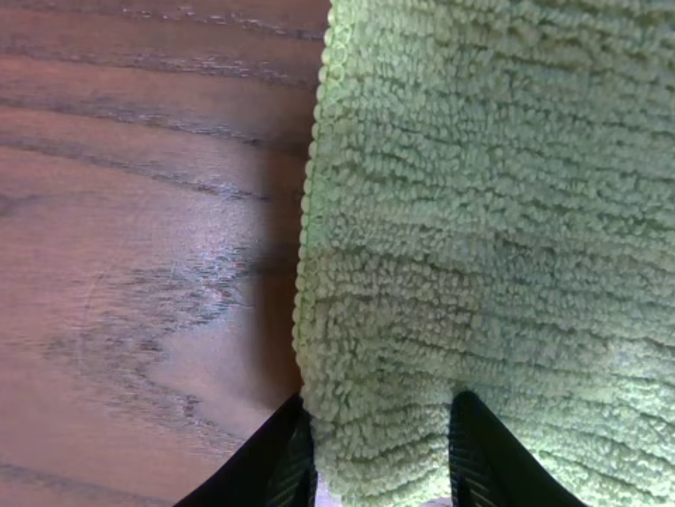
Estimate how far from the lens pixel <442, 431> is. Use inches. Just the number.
3.5
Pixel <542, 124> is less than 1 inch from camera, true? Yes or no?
no
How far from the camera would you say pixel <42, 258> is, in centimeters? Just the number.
9.0
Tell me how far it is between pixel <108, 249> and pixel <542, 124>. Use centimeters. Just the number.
7.9
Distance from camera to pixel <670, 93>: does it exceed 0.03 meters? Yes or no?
yes
